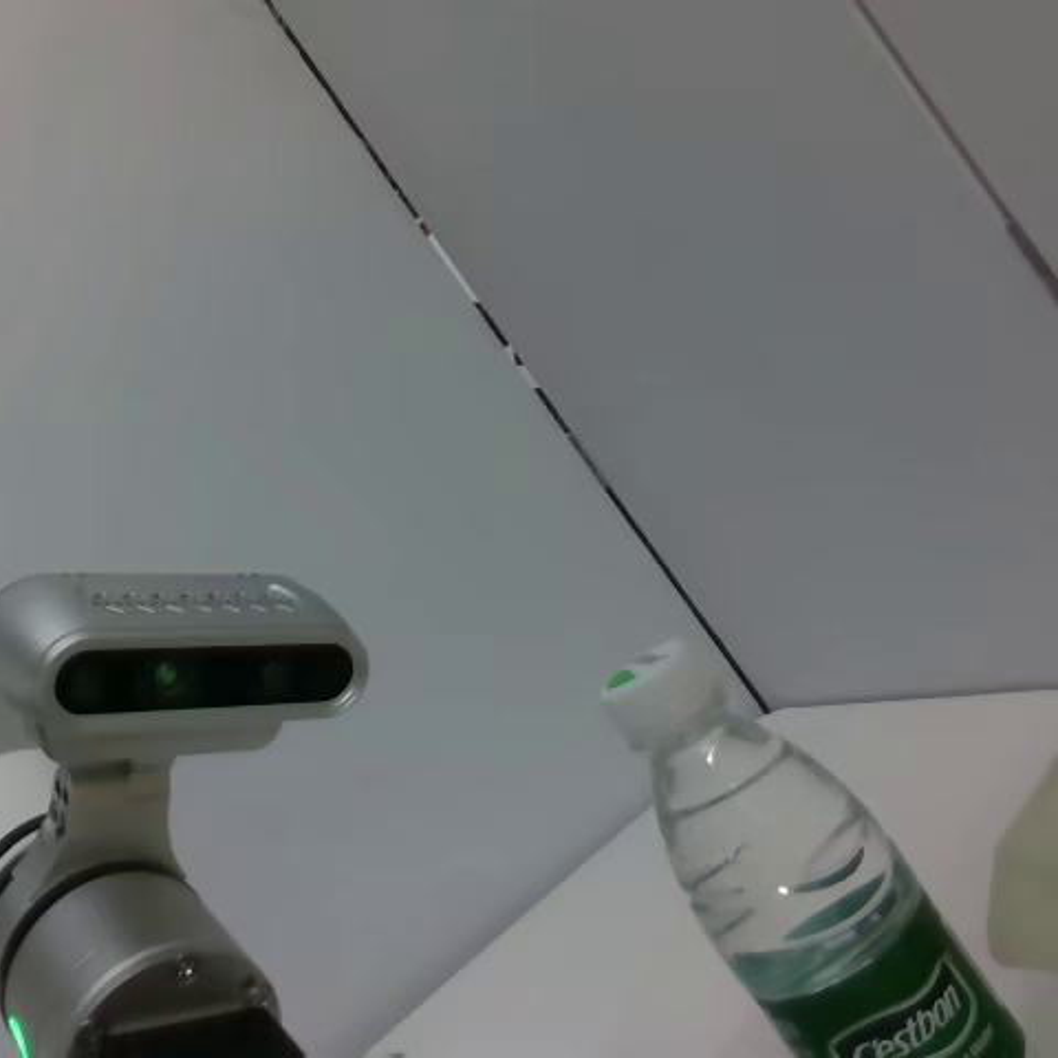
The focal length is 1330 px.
Input: The white cap at [673, 682]: how wide? Reply in plain English.
Output: About 2.3 cm, judging by the image.
Input: Work out how long the white cap at [673, 682] is. Reply in plain English.
Output: Maybe 3.6 cm.
Input: What distance separates the green label at [918, 1001] from the camera? Reply in plain English.
Output: Approximately 36.9 cm.
